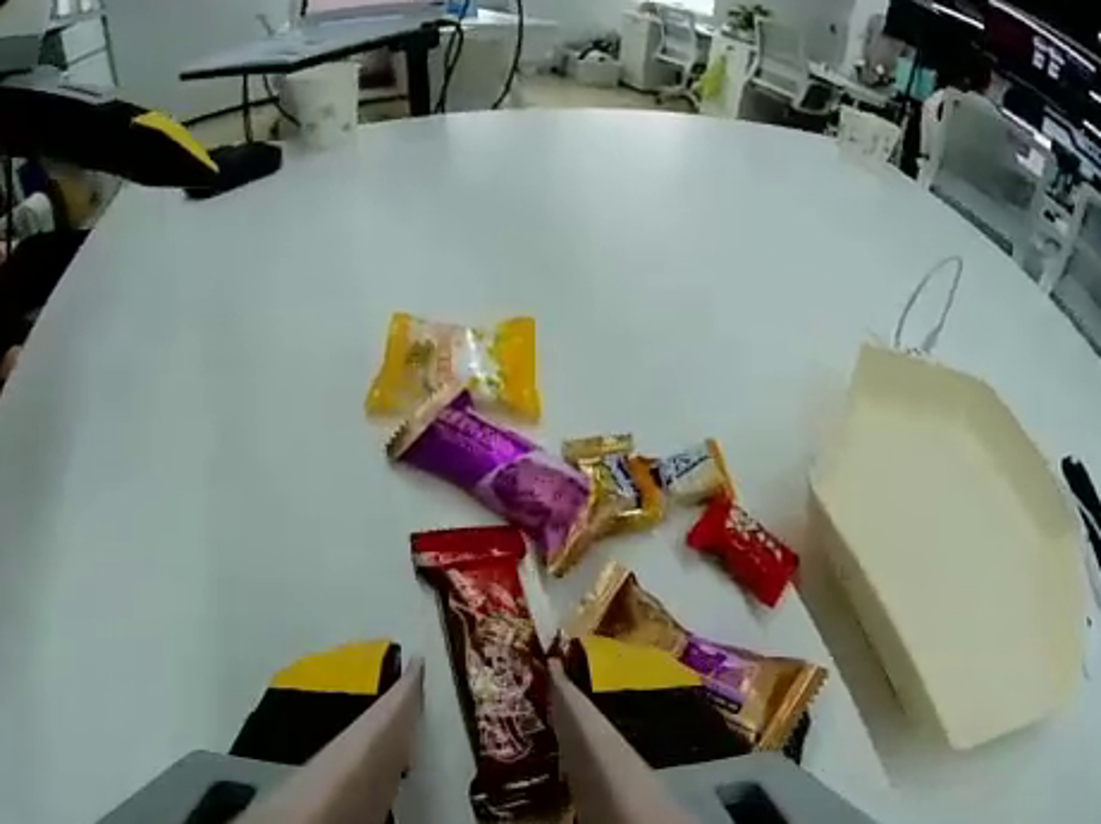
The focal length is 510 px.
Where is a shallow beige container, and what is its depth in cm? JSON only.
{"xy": [899, 509], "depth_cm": 17.0}
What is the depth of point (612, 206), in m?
0.351
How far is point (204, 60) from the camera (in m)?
0.549
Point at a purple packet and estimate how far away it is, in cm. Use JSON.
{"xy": [490, 462], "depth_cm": 17.5}
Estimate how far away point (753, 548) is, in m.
0.155
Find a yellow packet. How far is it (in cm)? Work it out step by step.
Position in the image: (433, 354)
Edge pixels: (382, 362), (535, 370)
Apparent size = √((535 - 382)² + (370 - 362)²) = 153 px
Real size ≈ 6.7 cm
Depth = focal length · real size / apparent size = 510 · 6.7 / 153 = 22.3 cm
